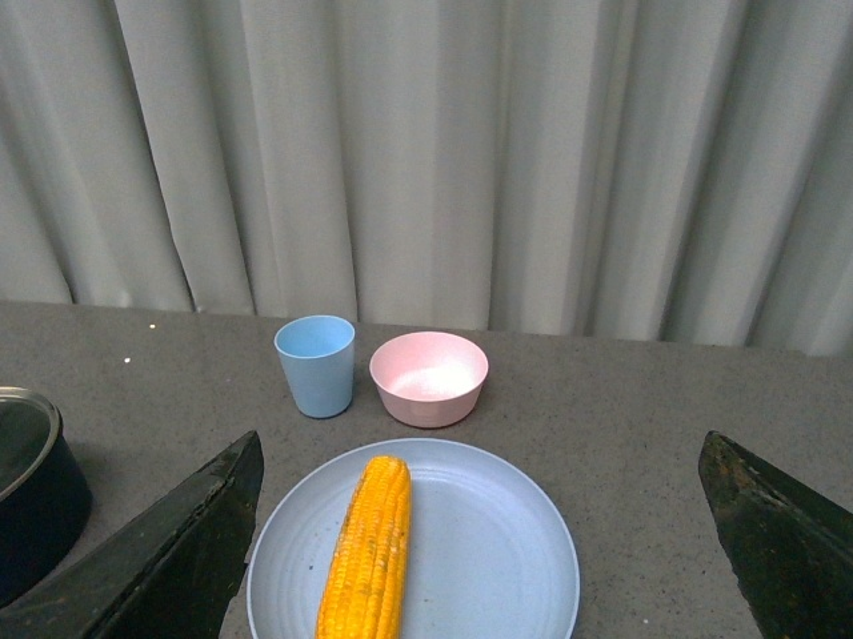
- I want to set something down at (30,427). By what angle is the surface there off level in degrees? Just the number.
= 69
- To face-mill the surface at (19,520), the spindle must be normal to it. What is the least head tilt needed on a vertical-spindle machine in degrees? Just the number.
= 84
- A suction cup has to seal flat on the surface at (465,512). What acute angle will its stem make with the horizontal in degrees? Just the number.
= 88
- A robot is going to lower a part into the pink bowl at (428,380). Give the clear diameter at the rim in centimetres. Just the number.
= 11.0
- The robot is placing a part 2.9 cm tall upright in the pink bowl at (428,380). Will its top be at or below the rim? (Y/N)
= Y
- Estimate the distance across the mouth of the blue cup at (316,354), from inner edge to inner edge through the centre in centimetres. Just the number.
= 7.1
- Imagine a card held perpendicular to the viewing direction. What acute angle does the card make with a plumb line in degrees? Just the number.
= 30
